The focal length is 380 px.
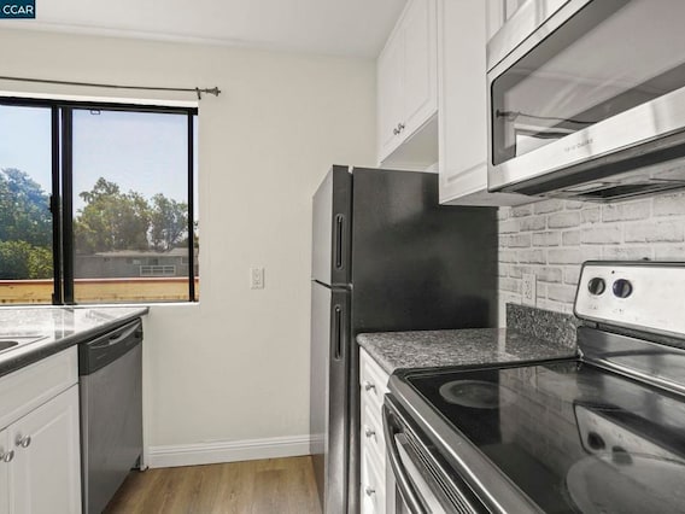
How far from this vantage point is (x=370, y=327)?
5.07 ft

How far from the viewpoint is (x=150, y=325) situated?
2236mm

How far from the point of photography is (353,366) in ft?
4.99

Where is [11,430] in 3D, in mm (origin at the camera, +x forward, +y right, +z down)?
(1168, -1002, 524)

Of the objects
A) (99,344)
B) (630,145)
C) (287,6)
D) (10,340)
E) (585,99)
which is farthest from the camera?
(287,6)

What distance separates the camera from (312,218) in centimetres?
229

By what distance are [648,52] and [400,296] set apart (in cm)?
111

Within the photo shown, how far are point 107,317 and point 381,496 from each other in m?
1.49

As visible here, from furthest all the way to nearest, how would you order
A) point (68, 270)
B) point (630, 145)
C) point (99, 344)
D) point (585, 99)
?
point (68, 270), point (99, 344), point (585, 99), point (630, 145)

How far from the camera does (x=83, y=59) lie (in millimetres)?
2171

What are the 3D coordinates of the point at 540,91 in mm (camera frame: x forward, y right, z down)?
(833, 434, -363)

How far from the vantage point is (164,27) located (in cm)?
209

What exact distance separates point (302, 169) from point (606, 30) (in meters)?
1.83

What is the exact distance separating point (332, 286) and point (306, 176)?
104 cm

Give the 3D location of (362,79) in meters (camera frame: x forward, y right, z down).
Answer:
(2.43, 0.13, -1.13)

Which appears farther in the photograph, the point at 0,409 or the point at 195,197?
the point at 195,197

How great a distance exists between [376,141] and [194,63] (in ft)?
3.86

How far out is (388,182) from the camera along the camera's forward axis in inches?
62.2

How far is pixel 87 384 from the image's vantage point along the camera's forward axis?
154 centimetres

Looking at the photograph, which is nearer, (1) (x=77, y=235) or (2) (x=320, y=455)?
(2) (x=320, y=455)

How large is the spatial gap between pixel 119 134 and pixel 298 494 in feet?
7.52

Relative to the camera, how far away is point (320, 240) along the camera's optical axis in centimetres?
190

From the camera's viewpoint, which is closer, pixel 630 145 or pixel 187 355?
pixel 630 145
